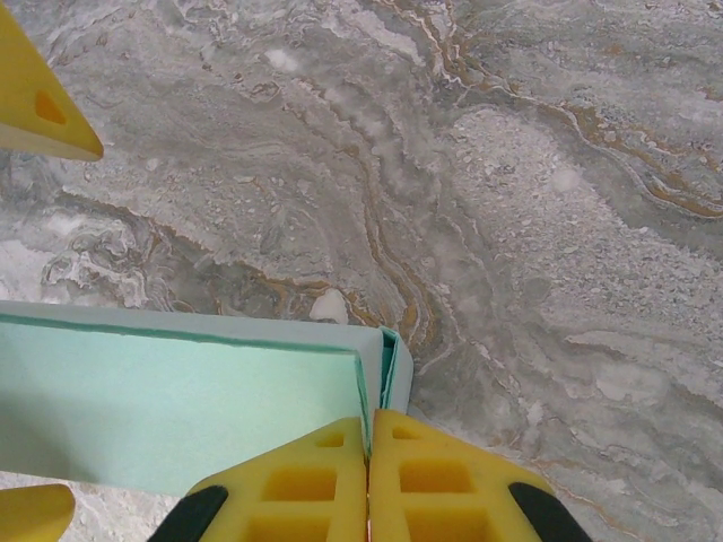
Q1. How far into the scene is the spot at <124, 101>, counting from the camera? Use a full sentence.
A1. In this image, the depth of the spot at <124, 101> is roughly 340 mm.

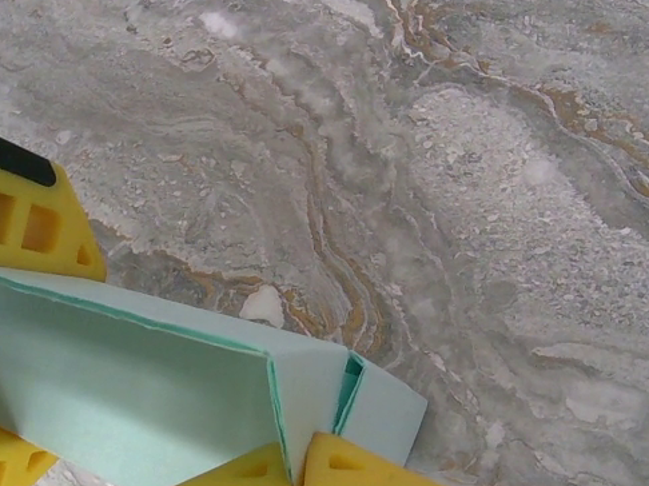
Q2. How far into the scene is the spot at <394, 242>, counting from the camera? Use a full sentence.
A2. In this image, the depth of the spot at <394, 242> is roughly 224 mm.

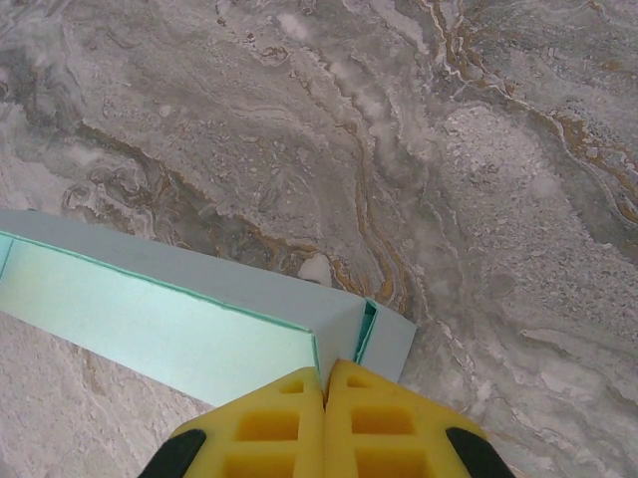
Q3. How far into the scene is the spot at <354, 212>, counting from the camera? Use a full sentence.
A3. In this image, the depth of the spot at <354, 212> is roughly 227 mm.

